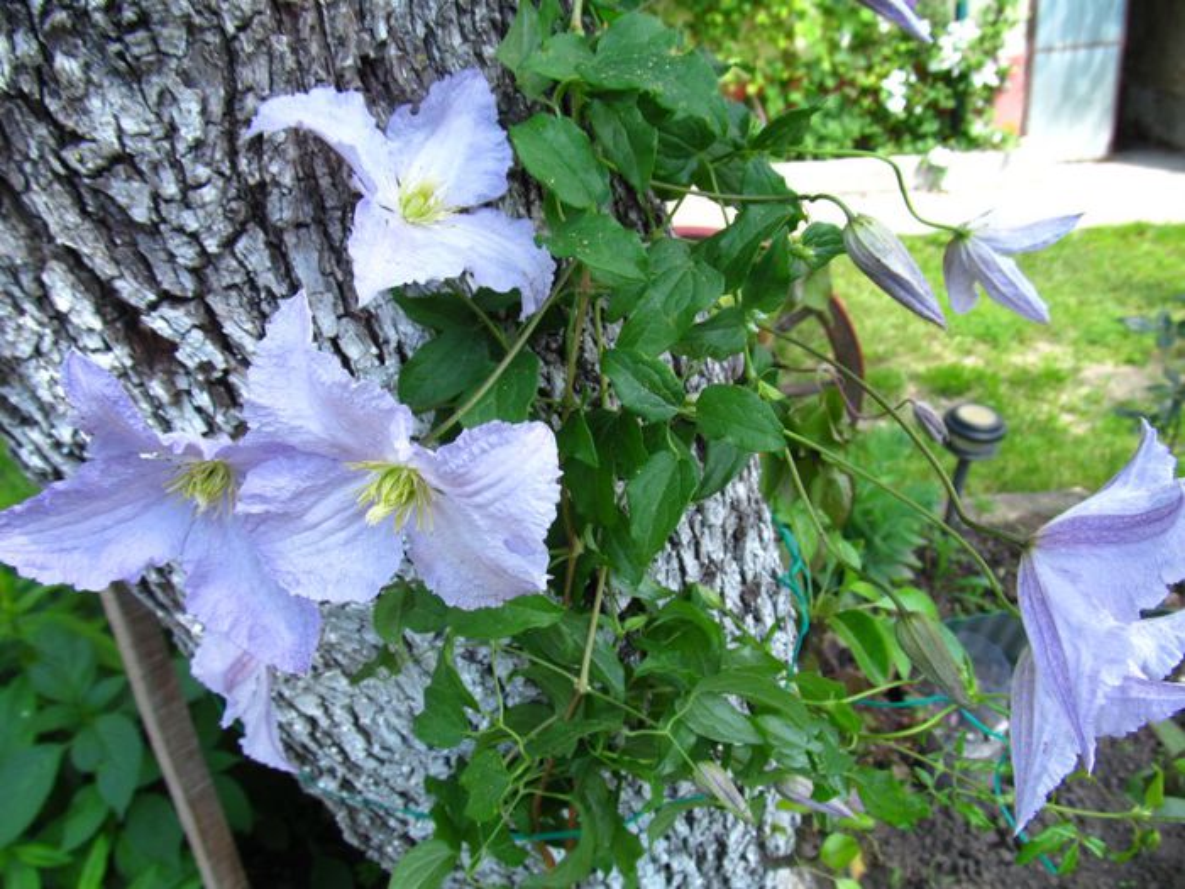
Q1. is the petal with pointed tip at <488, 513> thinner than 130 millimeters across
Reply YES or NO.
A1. YES.

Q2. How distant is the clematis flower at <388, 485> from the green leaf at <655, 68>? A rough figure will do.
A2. Approx. 164 millimeters.

